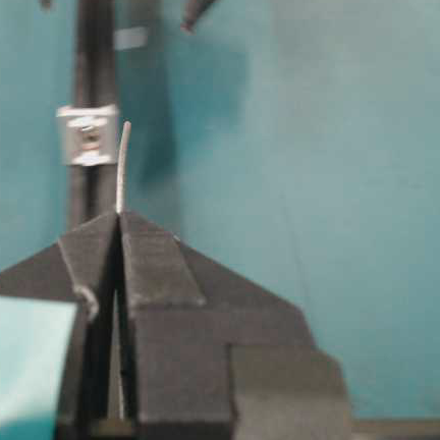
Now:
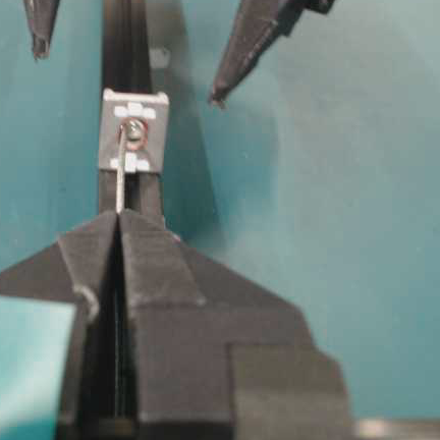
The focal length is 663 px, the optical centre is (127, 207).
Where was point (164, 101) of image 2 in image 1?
[113, 111]
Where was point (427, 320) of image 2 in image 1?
[349, 266]
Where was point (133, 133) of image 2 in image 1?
[91, 134]
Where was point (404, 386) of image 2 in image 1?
[321, 322]
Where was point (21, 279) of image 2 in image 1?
on the gripper
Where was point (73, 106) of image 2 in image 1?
[61, 94]
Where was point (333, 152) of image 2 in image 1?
[288, 118]
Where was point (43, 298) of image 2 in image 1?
on the gripper
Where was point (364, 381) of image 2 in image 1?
hidden
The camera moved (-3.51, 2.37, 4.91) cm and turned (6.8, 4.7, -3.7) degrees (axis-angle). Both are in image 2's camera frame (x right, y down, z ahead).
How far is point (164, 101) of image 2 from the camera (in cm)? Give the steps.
Match in image 1: (113, 111)
Lens distortion: small
Corrected for the turn = (113, 111) rotated by (-6.8, -4.7, 3.7) degrees = (62, 188)
Parallax in x = 62 - 164 = -102 px
Pixels from centre = 62 - 127 = -65 px
Depth = (focal length × move right - pixels from centre × move ahead) / parallax = (663 × (-3.51) - (-65) × 4.91) / (-102) = (-2327.13 - (-319.15)) / (-102) = -2007.98 / (-102) = 19.7 cm
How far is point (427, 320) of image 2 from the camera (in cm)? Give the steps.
Match in image 1: (349, 266)
Lens distortion: small
Corrected for the turn = (349, 266) rotated by (-6.8, -4.7, 3.7) degrees = (287, 357)
Parallax in x = 287 - 427 = -140 px
Pixels from centre = 287 - 127 = 160 px
Depth = (focal length × move right - pixels from centre × move ahead) / parallax = (663 × (-3.51) - 160 × 4.91) / (-140) = (-2327.13 - 785.6) / (-140) = -3112.73 / (-140) = 22.2 cm
